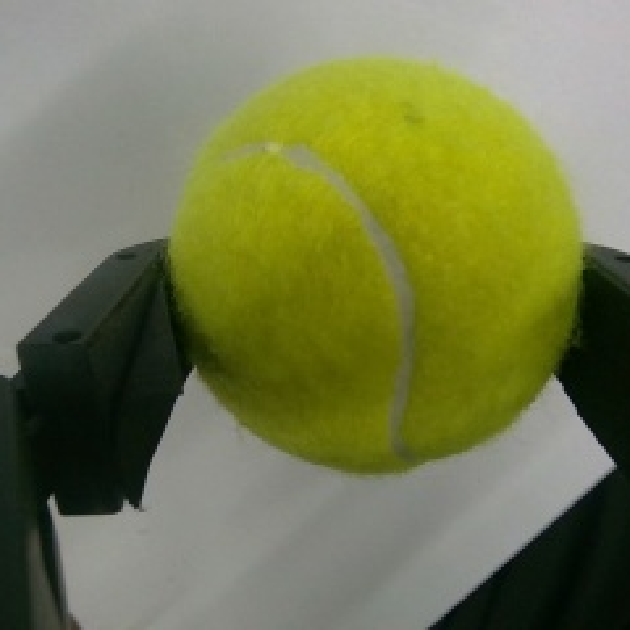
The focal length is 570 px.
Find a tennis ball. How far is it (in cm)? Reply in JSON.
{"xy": [374, 250], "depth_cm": 7.9}
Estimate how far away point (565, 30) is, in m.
0.17
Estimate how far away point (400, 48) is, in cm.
15.8
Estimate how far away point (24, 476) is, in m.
0.06
